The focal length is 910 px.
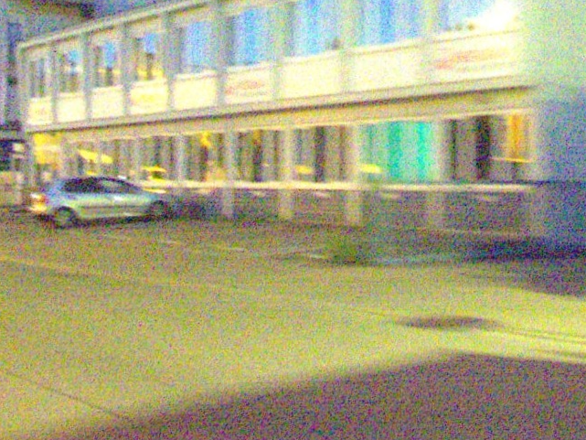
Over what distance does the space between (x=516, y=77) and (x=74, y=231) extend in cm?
1491

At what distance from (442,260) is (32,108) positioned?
88.9 feet

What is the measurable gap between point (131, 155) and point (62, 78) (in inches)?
261

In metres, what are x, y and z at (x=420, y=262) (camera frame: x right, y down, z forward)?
(2.34, 0.76, 16.76)

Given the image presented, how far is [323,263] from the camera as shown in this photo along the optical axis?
59.1ft

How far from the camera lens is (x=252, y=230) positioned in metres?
27.2

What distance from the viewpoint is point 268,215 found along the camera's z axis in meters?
26.6

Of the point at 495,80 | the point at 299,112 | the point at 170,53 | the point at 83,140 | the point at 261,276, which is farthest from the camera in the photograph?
the point at 83,140

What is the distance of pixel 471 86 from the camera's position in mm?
19497

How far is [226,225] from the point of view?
2837 cm

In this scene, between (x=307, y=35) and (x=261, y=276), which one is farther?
(x=307, y=35)

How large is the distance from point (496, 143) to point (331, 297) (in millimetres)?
8539

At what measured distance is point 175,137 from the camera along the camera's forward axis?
30.8 m

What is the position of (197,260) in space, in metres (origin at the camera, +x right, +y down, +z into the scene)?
(-1.91, 0.81, 20.32)

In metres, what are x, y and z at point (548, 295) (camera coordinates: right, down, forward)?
(3.52, 1.04, 12.34)

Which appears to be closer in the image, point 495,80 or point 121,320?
point 121,320

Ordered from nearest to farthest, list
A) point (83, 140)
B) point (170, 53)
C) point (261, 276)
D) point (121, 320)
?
point (121, 320), point (261, 276), point (170, 53), point (83, 140)

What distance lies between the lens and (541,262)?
18.0 meters

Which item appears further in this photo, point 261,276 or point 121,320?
point 261,276

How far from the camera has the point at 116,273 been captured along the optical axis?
62.6ft

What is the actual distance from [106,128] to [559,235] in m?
19.9

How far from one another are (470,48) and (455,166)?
119 inches

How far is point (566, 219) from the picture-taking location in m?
18.5
